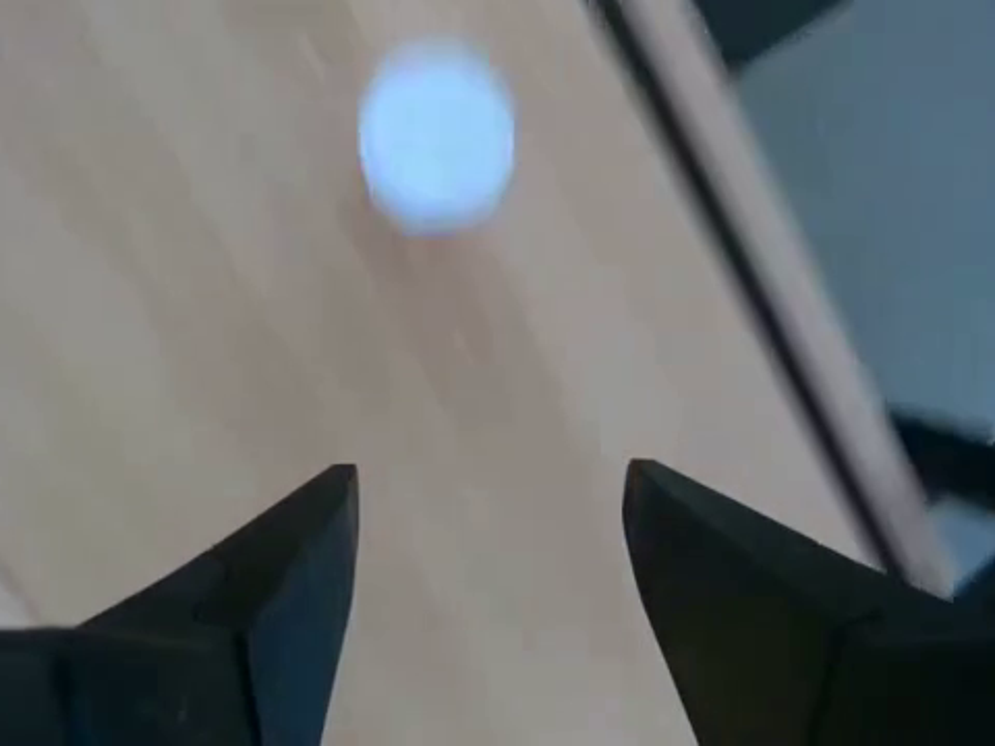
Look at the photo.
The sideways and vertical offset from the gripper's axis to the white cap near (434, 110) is 10 millimetres left and 57 millimetres up.
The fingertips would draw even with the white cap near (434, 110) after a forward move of 21 millimetres.
